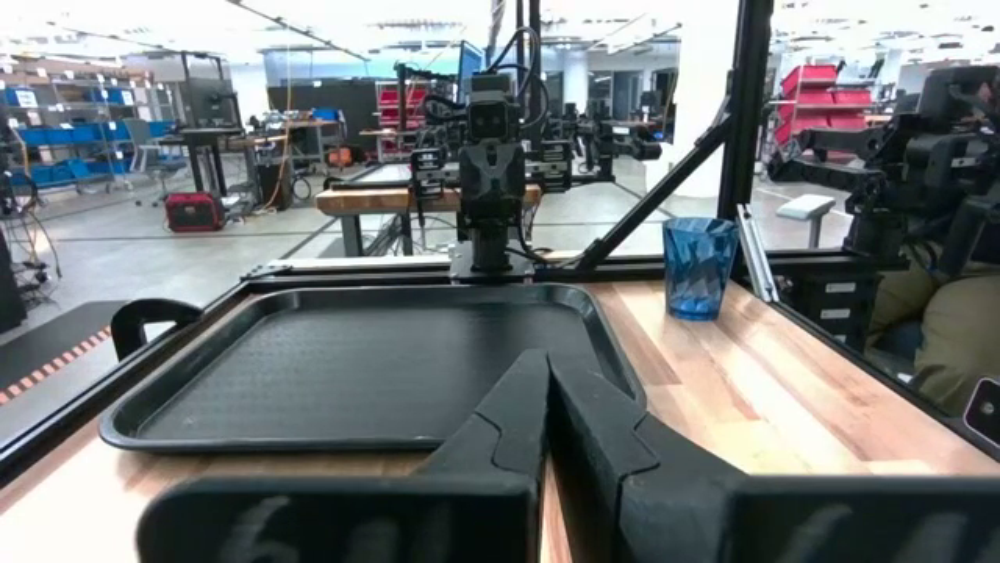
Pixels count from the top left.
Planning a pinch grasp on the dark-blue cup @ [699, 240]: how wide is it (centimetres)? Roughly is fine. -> Roughly 8 cm.
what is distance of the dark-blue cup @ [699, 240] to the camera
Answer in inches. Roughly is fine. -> The depth is 24 in.
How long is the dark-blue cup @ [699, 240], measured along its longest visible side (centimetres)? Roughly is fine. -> I'd guess 13 cm.
